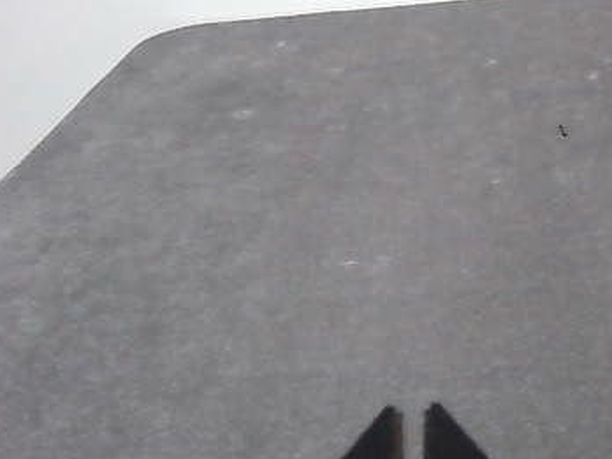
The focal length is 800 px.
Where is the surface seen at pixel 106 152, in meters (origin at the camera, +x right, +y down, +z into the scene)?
(-0.127, -0.050, 0.540)

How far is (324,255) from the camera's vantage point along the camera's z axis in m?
0.388

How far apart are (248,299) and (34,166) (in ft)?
0.781

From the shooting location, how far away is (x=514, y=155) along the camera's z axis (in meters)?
0.441

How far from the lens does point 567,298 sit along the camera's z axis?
0.325 metres

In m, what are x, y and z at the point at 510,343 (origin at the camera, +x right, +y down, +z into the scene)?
(0.081, 0.045, 0.309)

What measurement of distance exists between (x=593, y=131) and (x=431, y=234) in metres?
0.137

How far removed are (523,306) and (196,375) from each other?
137 mm

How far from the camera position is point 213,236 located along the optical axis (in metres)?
0.423

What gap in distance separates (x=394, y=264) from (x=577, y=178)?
0.116m

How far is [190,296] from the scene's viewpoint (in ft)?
1.245

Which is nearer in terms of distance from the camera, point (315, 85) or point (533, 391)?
point (533, 391)

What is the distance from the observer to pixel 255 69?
63.3cm

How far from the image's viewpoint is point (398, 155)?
0.465 meters

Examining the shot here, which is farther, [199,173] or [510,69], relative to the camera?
[510,69]

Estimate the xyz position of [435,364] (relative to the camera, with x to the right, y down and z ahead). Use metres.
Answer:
(0.050, 0.053, 0.306)

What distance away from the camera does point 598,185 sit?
0.397m

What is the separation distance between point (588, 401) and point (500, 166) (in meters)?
0.187

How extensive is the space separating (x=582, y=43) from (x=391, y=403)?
0.382m

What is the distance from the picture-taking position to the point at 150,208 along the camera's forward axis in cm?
46.2

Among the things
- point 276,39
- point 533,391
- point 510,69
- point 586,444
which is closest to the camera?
point 586,444

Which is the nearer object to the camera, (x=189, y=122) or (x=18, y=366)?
(x=18, y=366)

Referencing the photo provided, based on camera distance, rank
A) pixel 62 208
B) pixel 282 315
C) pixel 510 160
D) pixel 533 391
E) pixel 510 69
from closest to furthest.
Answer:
1. pixel 533 391
2. pixel 282 315
3. pixel 510 160
4. pixel 62 208
5. pixel 510 69
